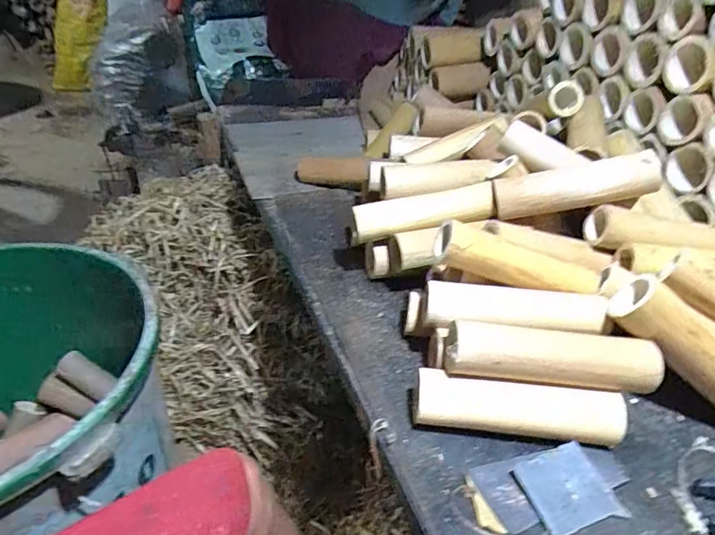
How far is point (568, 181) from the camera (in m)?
0.564
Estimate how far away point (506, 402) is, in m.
0.426
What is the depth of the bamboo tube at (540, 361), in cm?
44.4
